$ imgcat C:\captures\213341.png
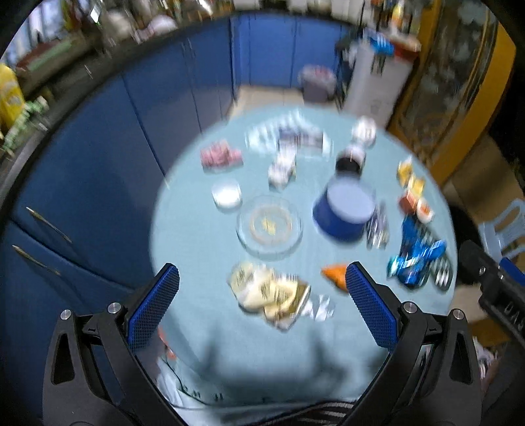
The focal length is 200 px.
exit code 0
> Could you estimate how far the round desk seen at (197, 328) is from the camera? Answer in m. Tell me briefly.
Close to 0.188 m.
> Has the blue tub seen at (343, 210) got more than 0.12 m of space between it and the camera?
yes
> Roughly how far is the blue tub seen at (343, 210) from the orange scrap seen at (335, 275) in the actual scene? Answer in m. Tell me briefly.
Roughly 0.076 m.
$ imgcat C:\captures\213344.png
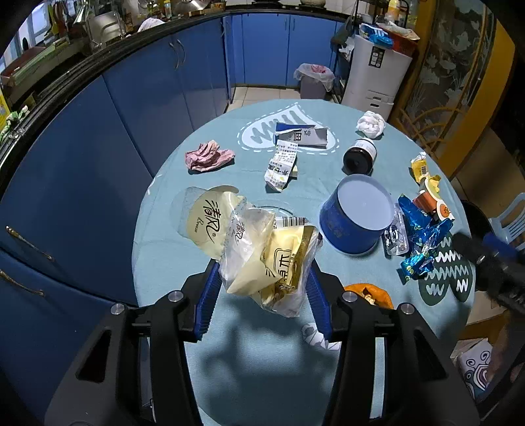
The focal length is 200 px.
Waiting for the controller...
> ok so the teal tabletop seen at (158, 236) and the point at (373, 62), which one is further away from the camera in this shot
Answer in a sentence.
That would be the point at (373, 62).
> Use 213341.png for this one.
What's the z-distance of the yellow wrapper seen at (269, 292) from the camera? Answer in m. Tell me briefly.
0.189 m, roughly.
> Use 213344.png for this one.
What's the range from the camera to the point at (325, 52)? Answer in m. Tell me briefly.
1.232 m from the camera.
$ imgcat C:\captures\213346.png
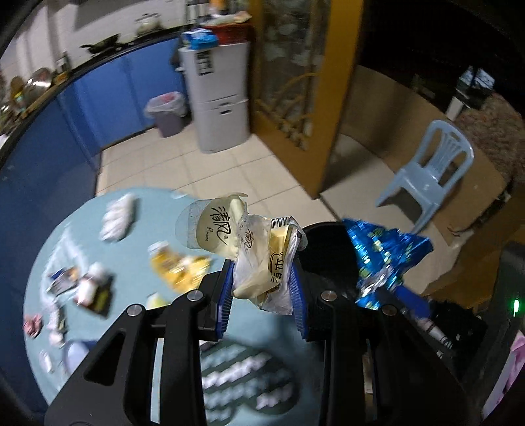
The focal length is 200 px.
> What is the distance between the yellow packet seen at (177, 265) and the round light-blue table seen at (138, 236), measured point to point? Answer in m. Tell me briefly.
Roughly 0.098 m.
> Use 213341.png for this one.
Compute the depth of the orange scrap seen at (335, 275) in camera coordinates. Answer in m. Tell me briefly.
Approximately 0.212 m.
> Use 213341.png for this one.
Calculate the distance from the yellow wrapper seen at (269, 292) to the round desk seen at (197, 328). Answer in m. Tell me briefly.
Roughly 0.094 m.
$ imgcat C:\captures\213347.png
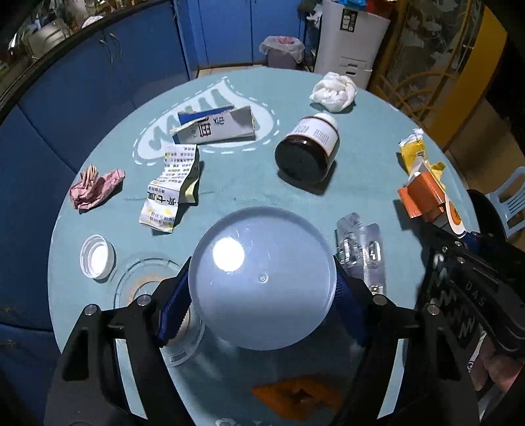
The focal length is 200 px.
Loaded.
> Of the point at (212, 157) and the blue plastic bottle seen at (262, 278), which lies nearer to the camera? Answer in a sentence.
The blue plastic bottle seen at (262, 278) is the nearer one.
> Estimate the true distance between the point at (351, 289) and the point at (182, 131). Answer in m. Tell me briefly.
approx 0.190 m
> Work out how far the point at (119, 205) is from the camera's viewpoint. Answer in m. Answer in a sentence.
The camera is 0.162 m from the point at (119, 205).
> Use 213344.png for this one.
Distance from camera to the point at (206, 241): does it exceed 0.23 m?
no
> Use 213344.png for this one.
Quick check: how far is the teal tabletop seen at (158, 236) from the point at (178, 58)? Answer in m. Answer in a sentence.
I'd say 0.692 m.
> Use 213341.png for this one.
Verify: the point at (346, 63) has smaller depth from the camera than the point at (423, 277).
no
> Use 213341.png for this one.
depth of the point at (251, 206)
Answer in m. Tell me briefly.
0.273 m.
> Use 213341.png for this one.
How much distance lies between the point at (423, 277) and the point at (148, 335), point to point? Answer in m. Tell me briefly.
Just about 0.325 m.
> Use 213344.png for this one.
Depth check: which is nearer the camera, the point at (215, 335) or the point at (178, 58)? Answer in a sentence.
The point at (215, 335) is closer.
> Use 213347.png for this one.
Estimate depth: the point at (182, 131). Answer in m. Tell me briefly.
Depth: 0.176 m.
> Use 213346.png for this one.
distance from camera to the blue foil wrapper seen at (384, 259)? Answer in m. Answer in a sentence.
The blue foil wrapper seen at (384, 259) sits about 0.148 m away.
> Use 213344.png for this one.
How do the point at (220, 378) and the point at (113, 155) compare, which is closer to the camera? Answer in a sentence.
It's the point at (220, 378).
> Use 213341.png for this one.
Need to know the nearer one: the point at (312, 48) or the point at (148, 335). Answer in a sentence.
The point at (148, 335) is in front.
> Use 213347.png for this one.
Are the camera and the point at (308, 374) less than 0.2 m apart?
yes
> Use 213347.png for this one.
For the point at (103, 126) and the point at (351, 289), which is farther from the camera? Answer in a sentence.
The point at (103, 126) is the more distant one.
